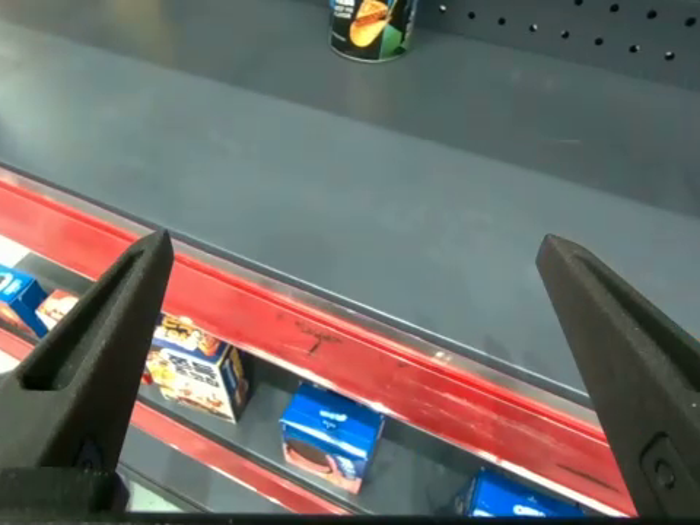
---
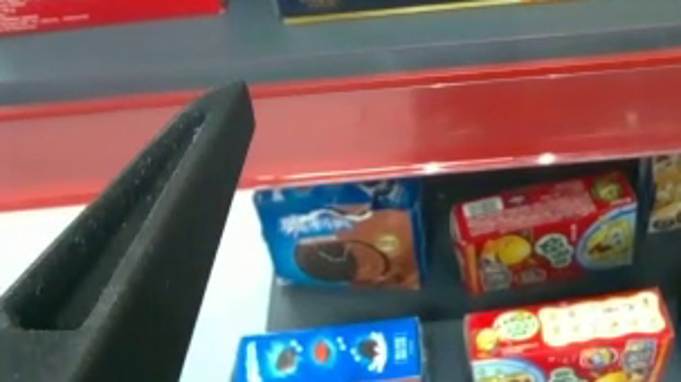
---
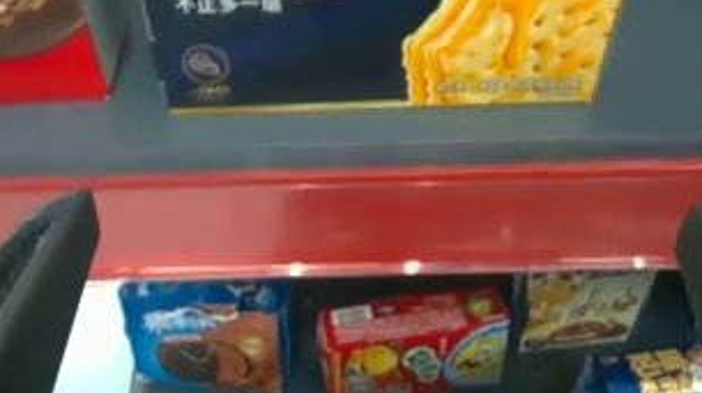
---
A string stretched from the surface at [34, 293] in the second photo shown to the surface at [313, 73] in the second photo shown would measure 7.1 inches.
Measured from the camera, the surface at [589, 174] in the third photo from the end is 13.2 inches away.
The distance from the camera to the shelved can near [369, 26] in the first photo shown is 14.7 inches.
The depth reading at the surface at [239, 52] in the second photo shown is 10.5 inches.
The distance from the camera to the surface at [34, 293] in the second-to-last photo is 3.6 inches.
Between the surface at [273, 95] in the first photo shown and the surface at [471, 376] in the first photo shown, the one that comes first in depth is the surface at [471, 376] in the first photo shown.
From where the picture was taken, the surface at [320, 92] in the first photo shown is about 14.4 inches away.
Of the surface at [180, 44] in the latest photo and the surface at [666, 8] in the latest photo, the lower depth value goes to the surface at [180, 44] in the latest photo.
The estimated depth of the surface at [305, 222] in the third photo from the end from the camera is 11.2 inches.
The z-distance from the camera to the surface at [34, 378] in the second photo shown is 3.2 inches.
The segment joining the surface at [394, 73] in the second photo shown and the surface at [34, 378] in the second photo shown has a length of 7.4 inches.
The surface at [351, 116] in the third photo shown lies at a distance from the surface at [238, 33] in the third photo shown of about 1.9 inches.
